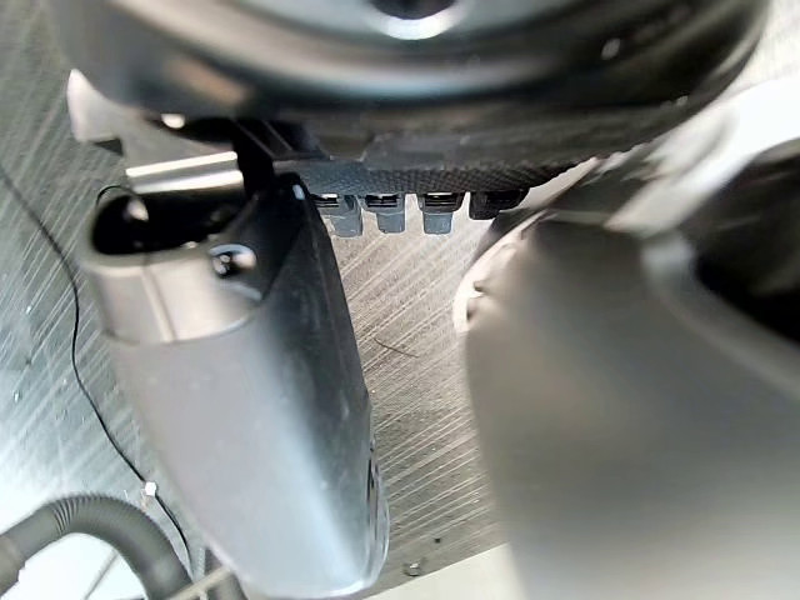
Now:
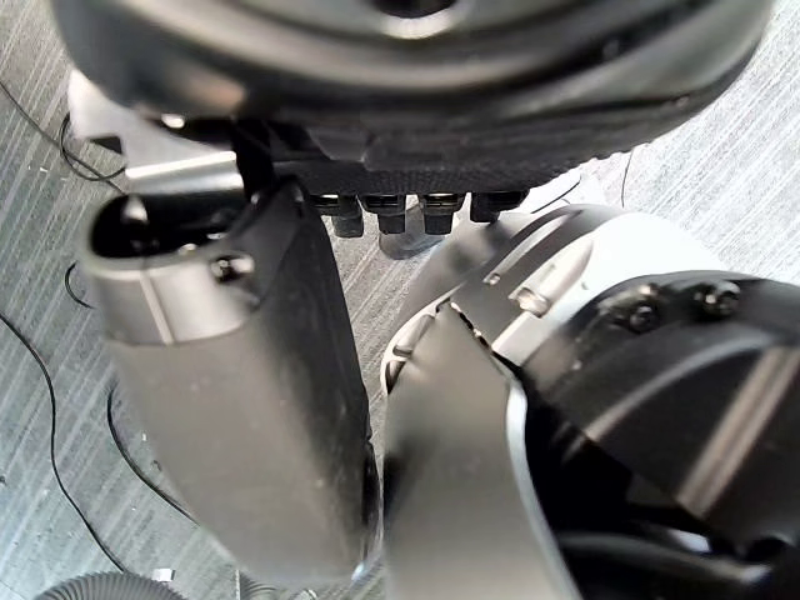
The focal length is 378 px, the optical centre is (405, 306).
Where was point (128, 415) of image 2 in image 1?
hidden
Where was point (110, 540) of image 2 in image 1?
[116, 433]
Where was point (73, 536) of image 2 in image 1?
[84, 423]
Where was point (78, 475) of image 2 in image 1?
[94, 375]
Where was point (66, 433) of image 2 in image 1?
[87, 337]
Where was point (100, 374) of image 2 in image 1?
hidden
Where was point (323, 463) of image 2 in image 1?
on the gripper
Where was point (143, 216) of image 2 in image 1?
on the gripper
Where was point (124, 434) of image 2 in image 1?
hidden
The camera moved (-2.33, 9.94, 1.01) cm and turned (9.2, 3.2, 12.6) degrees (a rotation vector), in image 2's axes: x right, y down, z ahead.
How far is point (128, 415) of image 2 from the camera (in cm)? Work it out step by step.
Match in image 1: hidden, so can't triangulate
Depth ≈ 72.0 cm
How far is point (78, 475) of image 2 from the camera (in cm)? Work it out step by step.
Match in image 1: (94, 375)
Lens distortion: small
Without the rotation = (94, 375) rotated by (-9.2, -3.2, -12.6) degrees = (69, 523)
Shift in y = 523 − 475 = 48 px
Pixels from centre = 523 − 306 = 217 px
Depth = (focal length × move down − pixels from centre × move ahead) ÷ shift = (378 × 9.94 − 217 × 1.01) ÷ 48 = (3757.32 − 219.17) ÷ 48 = 3538.15 ÷ 48 = 73.7 cm
